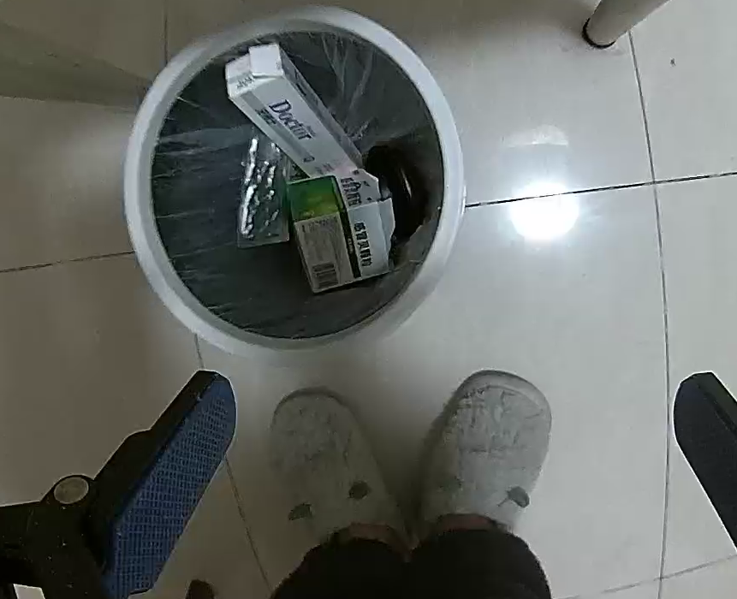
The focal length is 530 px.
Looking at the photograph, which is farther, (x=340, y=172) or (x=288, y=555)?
(x=288, y=555)

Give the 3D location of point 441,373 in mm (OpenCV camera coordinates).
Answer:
(85, 89, 622)

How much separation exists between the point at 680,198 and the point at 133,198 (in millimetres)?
569

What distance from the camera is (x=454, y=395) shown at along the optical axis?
24.59 inches

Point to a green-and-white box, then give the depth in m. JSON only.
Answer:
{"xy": [337, 233], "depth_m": 0.455}

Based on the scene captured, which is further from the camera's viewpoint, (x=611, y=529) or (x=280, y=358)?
(x=611, y=529)

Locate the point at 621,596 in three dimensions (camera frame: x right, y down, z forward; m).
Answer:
(0.363, 0.478, 0.658)

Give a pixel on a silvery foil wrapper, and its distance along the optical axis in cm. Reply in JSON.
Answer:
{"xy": [260, 191], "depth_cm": 48.0}

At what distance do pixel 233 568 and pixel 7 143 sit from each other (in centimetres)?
74.0

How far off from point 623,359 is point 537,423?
131 millimetres

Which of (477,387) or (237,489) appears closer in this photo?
(477,387)

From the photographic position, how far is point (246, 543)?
0.725 meters

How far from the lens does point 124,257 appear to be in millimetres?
662

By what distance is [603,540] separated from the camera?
64.0cm

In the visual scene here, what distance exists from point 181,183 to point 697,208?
1.828 ft

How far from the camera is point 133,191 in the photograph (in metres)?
0.368

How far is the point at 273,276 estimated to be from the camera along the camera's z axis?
47.7 cm

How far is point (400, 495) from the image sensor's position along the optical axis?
2.181ft

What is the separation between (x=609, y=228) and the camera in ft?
1.822
